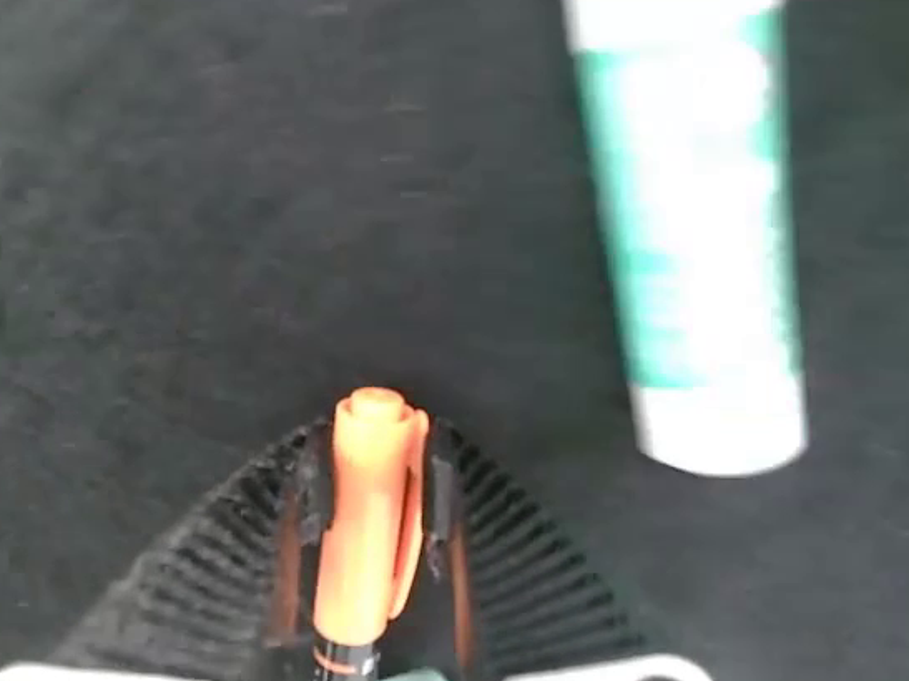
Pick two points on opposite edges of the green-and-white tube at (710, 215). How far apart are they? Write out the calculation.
True size ≈ 2.8 cm
Edges: (602, 221), (789, 212)
Size in the image = √((789 - 602)² + (221 - 212)²) = 187 px
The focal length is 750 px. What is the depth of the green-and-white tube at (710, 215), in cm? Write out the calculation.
Distance from the camera = focal length · true size / size in the image = 750 · 2.8 / 187 = 11.2 cm
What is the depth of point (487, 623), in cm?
9.1
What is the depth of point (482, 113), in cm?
11.1
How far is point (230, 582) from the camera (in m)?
0.094
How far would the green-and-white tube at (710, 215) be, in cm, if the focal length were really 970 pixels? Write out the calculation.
Distance from the camera = focal length · true size / size in the image = 970 · 2.8 / 187 = 14.5 cm
